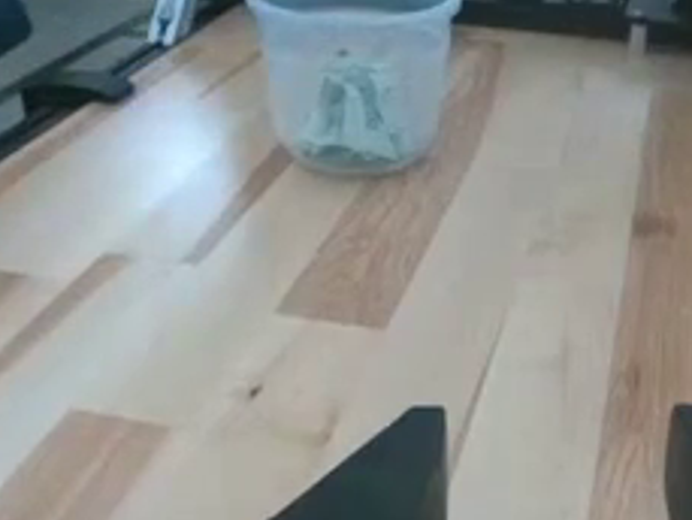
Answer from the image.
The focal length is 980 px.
- From the camera's point of view, is the cup seen at column 352, row 68 more than 100 cm away?
- no
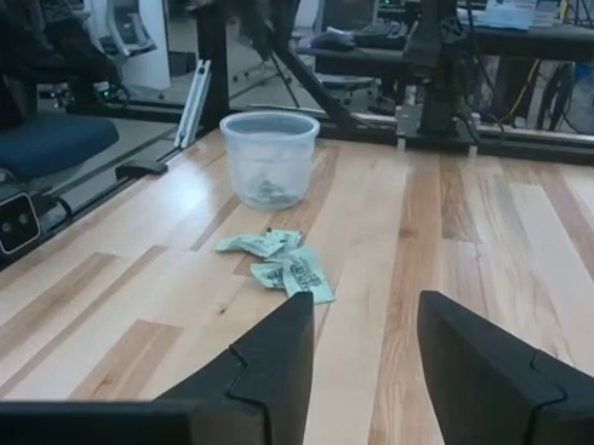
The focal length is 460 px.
- From the camera's point of view, is the bin seen at column 270, row 163 more than 20 cm away?
- yes
